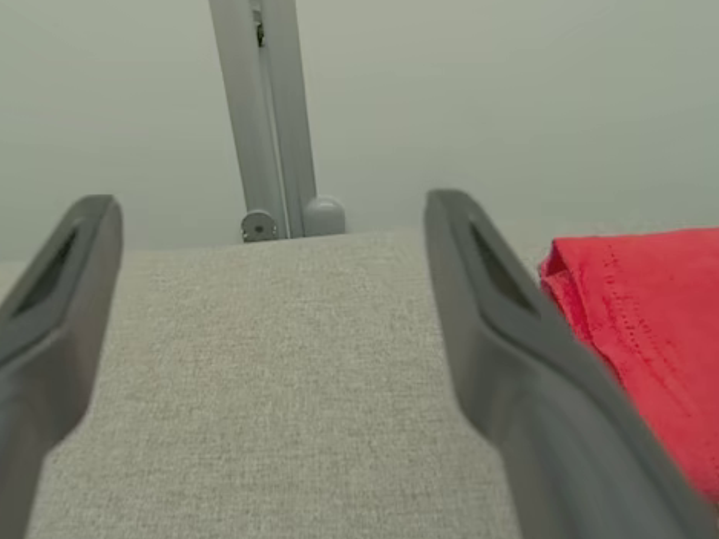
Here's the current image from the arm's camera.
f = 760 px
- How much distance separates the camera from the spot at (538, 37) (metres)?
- Somewhere near 0.670 metres.
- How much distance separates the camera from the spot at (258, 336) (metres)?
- Somewhere near 0.368 metres.
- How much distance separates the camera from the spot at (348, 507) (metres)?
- Somewhere near 0.281 metres.
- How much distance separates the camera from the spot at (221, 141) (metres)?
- Somewhere near 0.714 metres.
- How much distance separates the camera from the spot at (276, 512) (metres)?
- Somewhere near 0.280 metres.
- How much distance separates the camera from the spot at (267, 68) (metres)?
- Somewhere near 0.683 metres.
